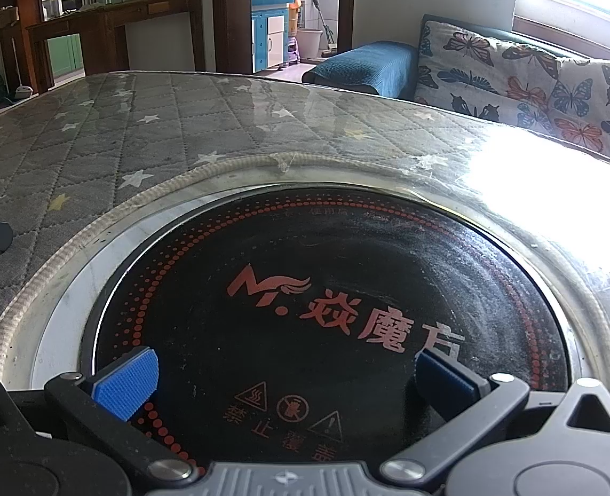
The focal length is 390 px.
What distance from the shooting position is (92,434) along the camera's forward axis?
59 mm

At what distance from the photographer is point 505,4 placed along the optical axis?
1371 millimetres

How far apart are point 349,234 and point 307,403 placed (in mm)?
109

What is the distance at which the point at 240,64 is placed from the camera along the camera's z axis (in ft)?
7.338

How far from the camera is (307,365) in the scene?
154 millimetres

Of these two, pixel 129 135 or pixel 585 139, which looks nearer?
pixel 129 135

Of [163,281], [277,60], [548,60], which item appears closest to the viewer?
[163,281]

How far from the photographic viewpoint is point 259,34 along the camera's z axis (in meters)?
2.727

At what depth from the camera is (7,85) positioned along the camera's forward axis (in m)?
3.190

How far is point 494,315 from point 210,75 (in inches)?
19.10

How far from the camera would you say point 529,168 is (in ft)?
1.022

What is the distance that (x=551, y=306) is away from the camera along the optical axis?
0.183 metres

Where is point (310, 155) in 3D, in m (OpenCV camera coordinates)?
(0.005, -0.070, 0.297)

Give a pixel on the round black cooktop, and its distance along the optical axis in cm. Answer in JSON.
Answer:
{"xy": [338, 283], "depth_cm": 19.1}

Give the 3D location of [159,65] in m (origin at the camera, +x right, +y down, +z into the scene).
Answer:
(-0.926, -1.187, 2.242)

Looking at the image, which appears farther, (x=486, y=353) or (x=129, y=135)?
(x=129, y=135)

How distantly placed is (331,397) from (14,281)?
0.177 metres

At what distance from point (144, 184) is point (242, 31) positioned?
2.285 metres
